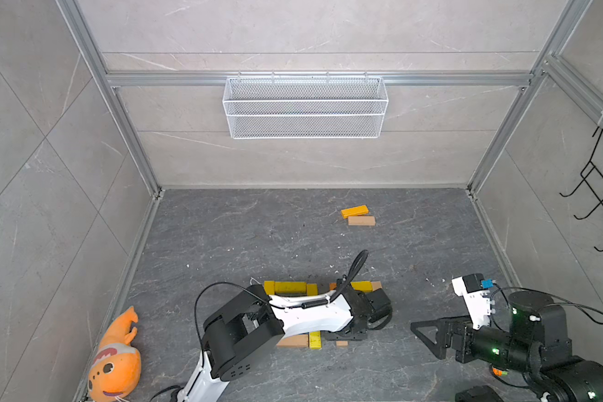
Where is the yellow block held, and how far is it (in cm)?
(280, 287), 96.2 cm
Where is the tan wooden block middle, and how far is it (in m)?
(355, 221), 1.122 m
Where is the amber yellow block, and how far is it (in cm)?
(362, 209), 116.2 cm
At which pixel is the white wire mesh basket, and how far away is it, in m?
(351, 112), 0.898 m
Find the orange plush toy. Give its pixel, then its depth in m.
(115, 370), 0.740 m
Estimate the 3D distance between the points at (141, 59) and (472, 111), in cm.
98.0
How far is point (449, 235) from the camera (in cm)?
110.2
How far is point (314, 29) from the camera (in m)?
0.85
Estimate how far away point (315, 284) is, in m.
0.97
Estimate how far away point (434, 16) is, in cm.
82.9
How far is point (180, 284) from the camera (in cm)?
98.1
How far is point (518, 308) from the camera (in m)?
0.49
